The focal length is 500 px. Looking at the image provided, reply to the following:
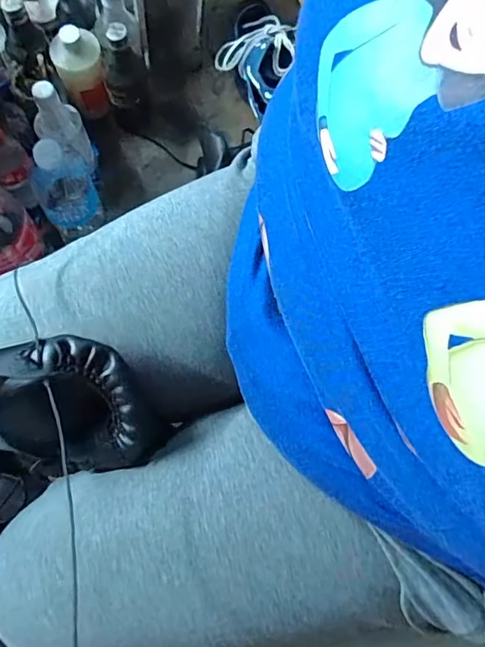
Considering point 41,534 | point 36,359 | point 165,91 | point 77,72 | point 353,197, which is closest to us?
point 353,197

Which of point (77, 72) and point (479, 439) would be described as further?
point (77, 72)

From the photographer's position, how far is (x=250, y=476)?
1.016 ft

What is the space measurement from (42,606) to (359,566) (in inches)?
7.21

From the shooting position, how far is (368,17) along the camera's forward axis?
0.503 feet

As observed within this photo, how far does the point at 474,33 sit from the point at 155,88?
869 mm

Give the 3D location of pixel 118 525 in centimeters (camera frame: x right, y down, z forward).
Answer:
(-7.6, 12.2, 29.8)

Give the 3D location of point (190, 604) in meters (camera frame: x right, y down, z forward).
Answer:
(-0.030, 0.159, 0.282)

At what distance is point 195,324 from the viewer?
329 mm

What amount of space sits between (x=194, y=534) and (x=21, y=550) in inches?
4.34

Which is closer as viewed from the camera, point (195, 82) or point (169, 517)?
point (169, 517)

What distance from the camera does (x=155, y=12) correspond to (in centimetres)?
86.2

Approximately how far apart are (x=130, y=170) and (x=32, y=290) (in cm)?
55.6

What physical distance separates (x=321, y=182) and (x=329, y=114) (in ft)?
0.092

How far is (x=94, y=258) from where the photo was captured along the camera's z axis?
331 millimetres

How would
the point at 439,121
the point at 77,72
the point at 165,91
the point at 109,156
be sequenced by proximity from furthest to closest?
the point at 165,91, the point at 109,156, the point at 77,72, the point at 439,121

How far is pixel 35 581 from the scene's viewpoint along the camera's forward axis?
0.940 ft

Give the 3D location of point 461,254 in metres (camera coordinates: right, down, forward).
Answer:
(0.064, -0.020, 0.149)

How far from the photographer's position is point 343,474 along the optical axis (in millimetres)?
269

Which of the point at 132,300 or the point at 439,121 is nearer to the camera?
the point at 439,121

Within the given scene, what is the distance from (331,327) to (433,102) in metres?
0.097

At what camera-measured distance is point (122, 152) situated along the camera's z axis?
82.2 centimetres

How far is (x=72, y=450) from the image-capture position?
1.110 feet
